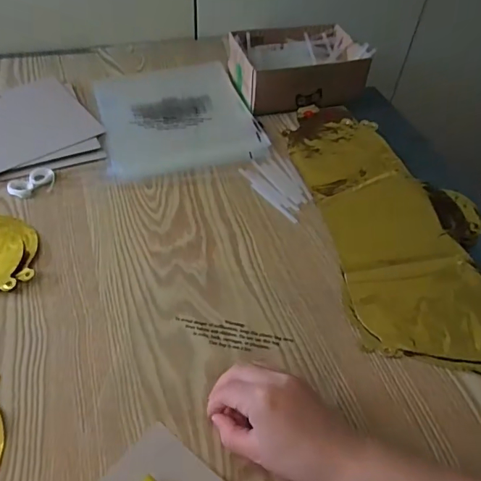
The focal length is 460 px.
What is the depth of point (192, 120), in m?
0.65
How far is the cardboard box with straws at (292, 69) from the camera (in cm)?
69.7
